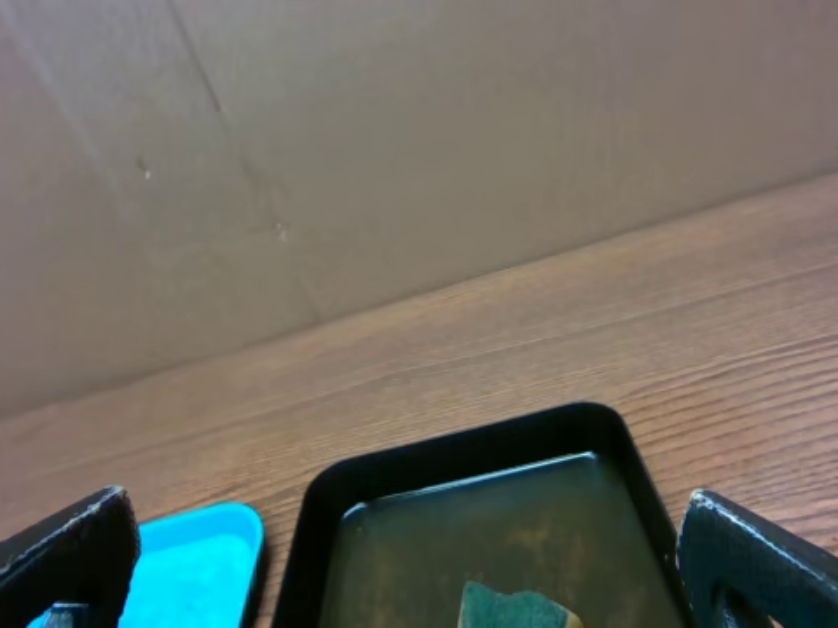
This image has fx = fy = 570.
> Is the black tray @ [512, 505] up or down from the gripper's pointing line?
down
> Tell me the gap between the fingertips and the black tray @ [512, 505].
approximately 250mm
